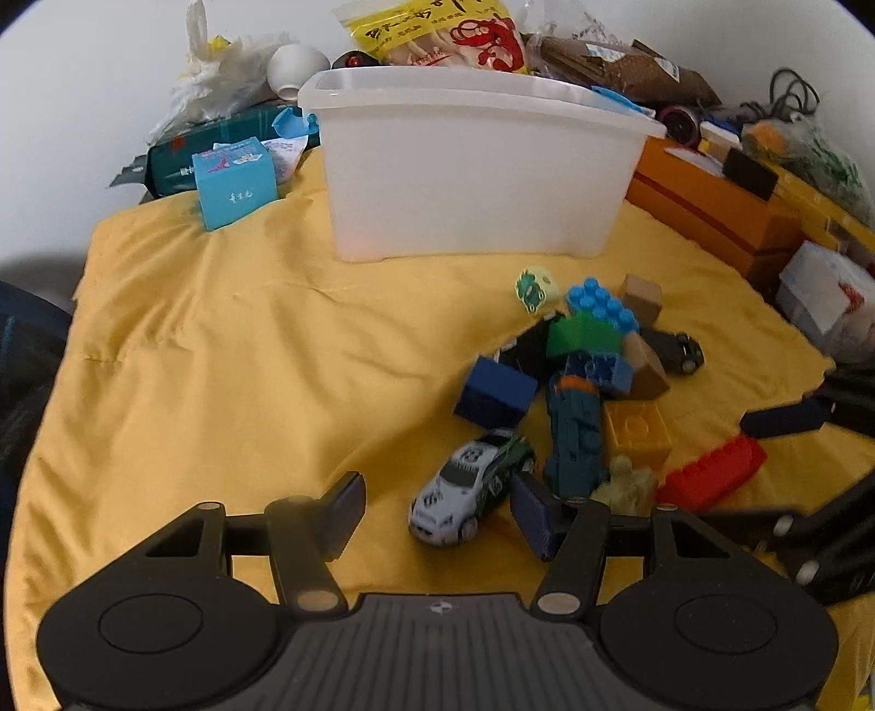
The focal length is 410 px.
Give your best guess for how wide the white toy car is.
roughly 0.026 meters
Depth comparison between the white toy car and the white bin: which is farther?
the white bin
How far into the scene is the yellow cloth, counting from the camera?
roughly 0.200 meters
